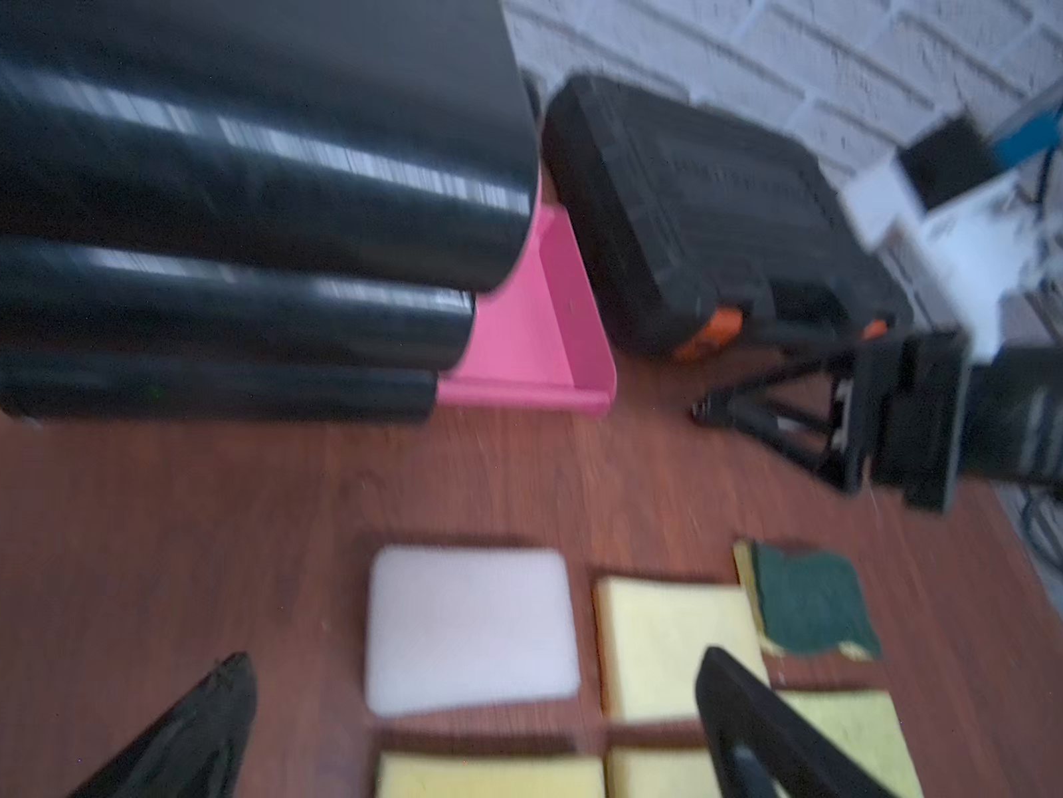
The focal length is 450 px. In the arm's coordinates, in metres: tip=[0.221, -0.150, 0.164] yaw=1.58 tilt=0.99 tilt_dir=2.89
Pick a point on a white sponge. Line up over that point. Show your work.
White sponge: at (470, 636)
Spot straight below the gripper: (370, 661)
Offset right in the image: about 0.049 m
Offset up in the image: about 0.011 m
Image right, in the arm's axes = (cos(yaw), sin(yaw)) = (cos(1.58), sin(1.58)) = (-0.009, 1.000)
Image up, in the arm's axes = (-sin(yaw), cos(yaw)) = (-1.000, -0.009)
Move = offset right * image right + offset up * image up = 0.049 * (-0.009, 1.000) + 0.011 * (-1.000, -0.009) = (-0.011, 0.049) m
Goal = tip + move = (0.221, -0.150) + (-0.011, 0.049) = (0.210, -0.101) m
Length of the move = sqrt((-0.011)^2 + 0.049^2) = 0.050 m
Lined up already (within 0.02 m)? 0.050 >= 0.02, so no
